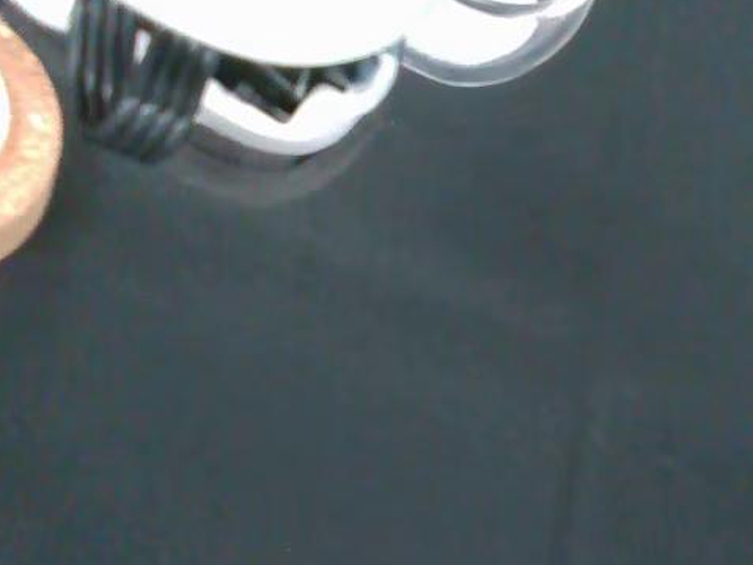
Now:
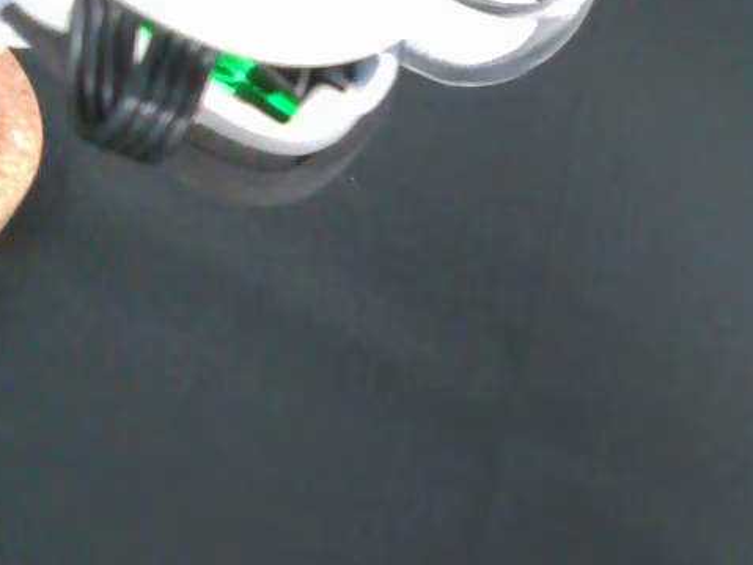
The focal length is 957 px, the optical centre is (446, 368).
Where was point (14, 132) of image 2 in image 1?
[31, 116]
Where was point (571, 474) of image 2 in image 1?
[661, 398]
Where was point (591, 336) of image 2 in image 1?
[667, 251]
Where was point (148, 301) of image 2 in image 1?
[195, 272]
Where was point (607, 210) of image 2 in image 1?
[670, 114]
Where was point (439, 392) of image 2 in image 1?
[508, 329]
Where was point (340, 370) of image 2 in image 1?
[400, 319]
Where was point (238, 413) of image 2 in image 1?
[300, 374]
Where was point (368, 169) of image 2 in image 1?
[405, 107]
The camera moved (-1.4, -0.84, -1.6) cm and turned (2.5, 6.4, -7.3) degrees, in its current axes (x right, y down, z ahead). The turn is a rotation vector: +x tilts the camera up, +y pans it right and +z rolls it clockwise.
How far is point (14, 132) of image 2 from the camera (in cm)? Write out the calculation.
Same point in image 1: (31, 116)
Lens distortion: small
With the camera's turn undone = (31, 116) rotated by (-2.5, -6.4, 7.3) degrees = (-61, 88)
Shift in x = -61 − 14 = -75 px
Pixels from centre = -61 − 446 = -507 px
Depth = (focal length × move right − pixels from centre × move ahead) / shift = (957 × (-1.4) − (-507) × (-1.6)) / (-75) = (-1339.8 − 811.2) / (-75) = -2151 / (-75) = 28.7 cm
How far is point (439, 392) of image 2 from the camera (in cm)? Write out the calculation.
Same point in image 1: (508, 329)
Lens distortion: small
With the camera's turn undone = (508, 329) rotated by (-2.5, -6.4, 7.3) degrees = (403, 372)
Shift in x = 403 − 439 = -36 px
Pixels from centre = 403 − 446 = -43 px
Depth = (focal length × move right − pixels from centre × move ahead) / shift = (957 × (-1.4) − (-43) × (-1.6)) / (-36) = (-1339.8 − 68.8) / (-36) = -1408.6 / (-36) = 39.1 cm
